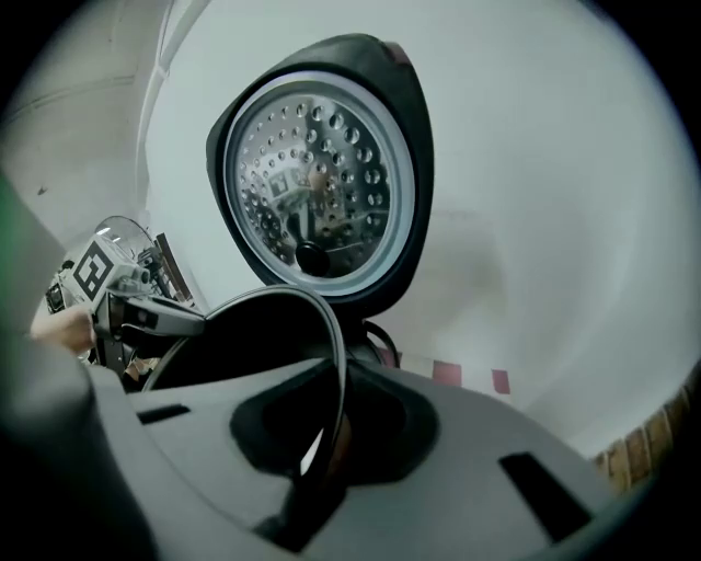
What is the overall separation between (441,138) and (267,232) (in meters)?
0.26

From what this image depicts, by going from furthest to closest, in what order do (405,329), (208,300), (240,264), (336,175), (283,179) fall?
1. (208,300)
2. (240,264)
3. (405,329)
4. (283,179)
5. (336,175)

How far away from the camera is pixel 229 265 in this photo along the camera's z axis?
0.58 meters

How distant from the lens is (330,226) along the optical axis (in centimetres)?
15.8

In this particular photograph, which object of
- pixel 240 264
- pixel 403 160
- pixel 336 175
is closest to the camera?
pixel 403 160

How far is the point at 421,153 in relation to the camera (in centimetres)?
8.1

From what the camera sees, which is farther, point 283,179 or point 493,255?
point 493,255

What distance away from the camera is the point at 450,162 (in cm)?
16.6

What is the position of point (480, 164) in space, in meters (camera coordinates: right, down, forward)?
(0.174, -0.148, 0.149)

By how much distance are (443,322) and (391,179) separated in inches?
10.93

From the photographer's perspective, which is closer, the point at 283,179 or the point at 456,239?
the point at 283,179

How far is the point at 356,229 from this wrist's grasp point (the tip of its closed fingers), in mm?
110

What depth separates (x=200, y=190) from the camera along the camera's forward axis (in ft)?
1.45

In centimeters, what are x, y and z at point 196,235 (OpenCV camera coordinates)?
(-71.0, -22.2, 62.9)

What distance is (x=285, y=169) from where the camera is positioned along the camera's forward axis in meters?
0.14

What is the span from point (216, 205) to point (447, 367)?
790 mm

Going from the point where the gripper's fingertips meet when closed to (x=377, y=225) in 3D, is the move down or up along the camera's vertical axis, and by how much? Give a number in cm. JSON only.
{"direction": "up", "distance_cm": 10.1}

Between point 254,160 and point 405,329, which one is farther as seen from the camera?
point 405,329

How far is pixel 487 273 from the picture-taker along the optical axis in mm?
206

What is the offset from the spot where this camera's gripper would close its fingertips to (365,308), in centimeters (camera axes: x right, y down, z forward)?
(3.1, -2.3, 7.2)

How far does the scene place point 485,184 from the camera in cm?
15.7

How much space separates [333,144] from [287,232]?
11.1 cm

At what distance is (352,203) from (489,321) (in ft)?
1.00

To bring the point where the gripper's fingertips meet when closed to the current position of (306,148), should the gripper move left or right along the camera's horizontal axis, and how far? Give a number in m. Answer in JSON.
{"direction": "left", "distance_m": 0.025}

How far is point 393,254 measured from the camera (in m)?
0.14

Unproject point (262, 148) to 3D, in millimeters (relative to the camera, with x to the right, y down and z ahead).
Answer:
(-83, -135, 132)

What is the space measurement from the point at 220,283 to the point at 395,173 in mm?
904
